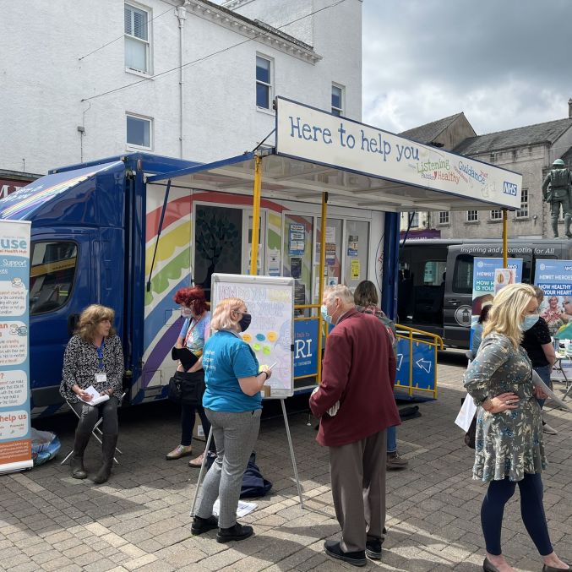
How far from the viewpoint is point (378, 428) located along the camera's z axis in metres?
3.59

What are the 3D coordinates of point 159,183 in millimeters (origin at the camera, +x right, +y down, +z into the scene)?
(-1346, -1086, 6227)

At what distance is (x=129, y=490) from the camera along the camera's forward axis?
4699 mm

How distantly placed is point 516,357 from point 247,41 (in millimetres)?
15099

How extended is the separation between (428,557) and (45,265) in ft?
14.0

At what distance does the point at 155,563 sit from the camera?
3.54 metres

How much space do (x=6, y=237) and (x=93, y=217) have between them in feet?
3.46

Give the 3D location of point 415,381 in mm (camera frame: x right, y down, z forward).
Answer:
(1748, 1291, 7930)

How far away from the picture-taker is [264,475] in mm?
5121

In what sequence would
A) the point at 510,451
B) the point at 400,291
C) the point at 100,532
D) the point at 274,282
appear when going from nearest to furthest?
the point at 510,451, the point at 100,532, the point at 274,282, the point at 400,291

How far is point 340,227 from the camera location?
8344 millimetres

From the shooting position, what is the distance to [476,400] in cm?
327

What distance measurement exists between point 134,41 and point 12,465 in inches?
468

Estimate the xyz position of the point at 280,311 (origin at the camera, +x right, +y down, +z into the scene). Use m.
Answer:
(-0.05, 0.20, 4.67)

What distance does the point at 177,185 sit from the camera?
638 cm

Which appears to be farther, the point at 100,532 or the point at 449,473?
the point at 449,473

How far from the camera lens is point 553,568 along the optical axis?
3.40 m

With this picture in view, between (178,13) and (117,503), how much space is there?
13.5m

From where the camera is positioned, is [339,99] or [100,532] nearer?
[100,532]

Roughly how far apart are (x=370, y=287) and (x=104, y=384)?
251 cm

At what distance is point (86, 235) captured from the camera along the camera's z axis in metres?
5.88

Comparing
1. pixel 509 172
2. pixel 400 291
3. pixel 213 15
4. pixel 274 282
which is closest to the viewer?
pixel 274 282
